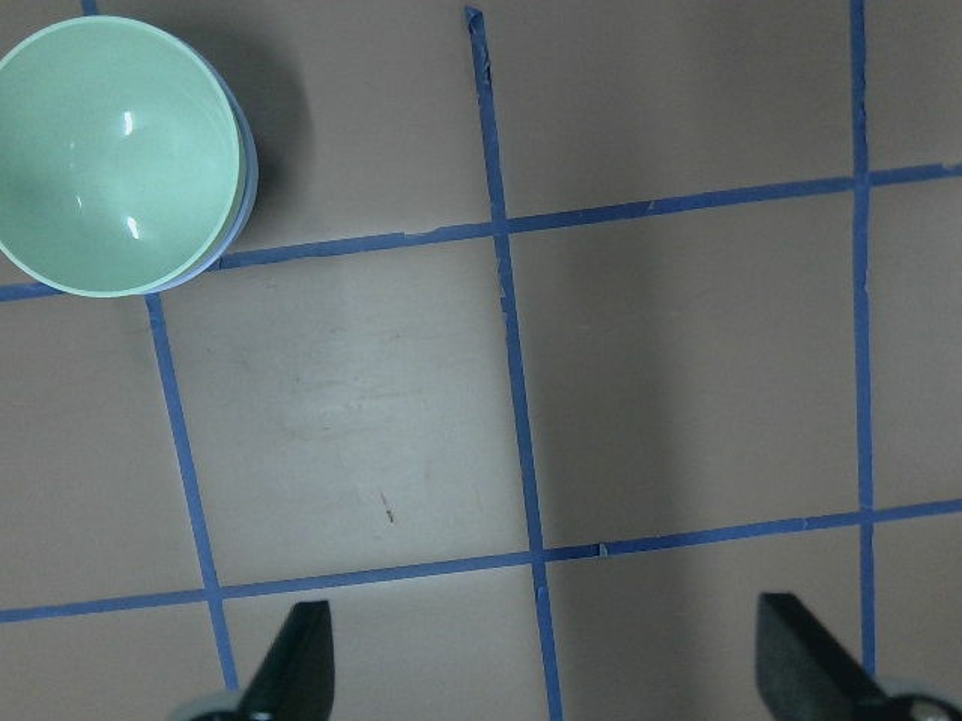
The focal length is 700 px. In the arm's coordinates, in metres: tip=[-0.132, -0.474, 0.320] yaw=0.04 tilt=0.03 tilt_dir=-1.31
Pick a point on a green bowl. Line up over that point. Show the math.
Green bowl: pixel (122, 146)
Spot straight below the gripper: (502, 377)
Gap right in the image: about -0.239 m
Gap up in the image: about 0.159 m
Image right, in the arm's axes = (cos(yaw), sin(yaw)) = (cos(0.04), sin(0.04)) = (0.999, 0.040)
Image up, in the arm's axes = (-sin(yaw), cos(yaw)) = (-0.040, 0.999)
Move = gap right * image right + gap up * image up = -0.239 * (0.999, 0.040) + 0.159 * (-0.040, 0.999) = (-0.245, 0.149) m
New position = tip + move = (-0.132, -0.474) + (-0.245, 0.149) = (-0.377, -0.325) m
Length of the move = sqrt((-0.245)^2 + 0.149^2) = 0.287 m
Lined up before the move (within 0.02 m)? 0.287 >= 0.02, so no
